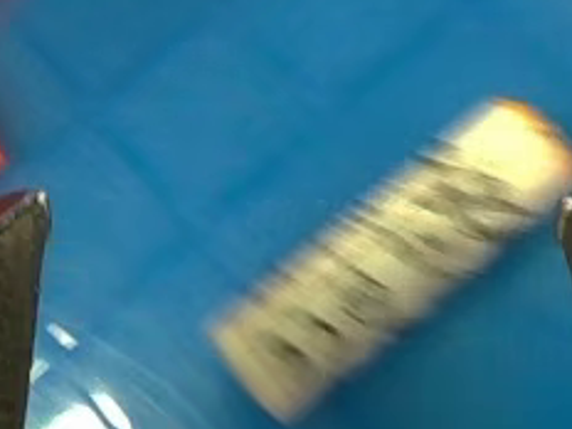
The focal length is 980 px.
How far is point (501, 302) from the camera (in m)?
0.121
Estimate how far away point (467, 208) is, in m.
0.125
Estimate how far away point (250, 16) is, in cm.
14.9
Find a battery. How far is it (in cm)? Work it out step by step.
Position in the image: (393, 262)
Edge pixels: (239, 382), (556, 127)
Apparent span = √((556 − 239)² + (382 − 127)²) = 407 px
Actual span ≈ 5.3 cm
Depth = focal length × actual span / apparent span = 980 × 5.3 / 407 = 12.8 cm
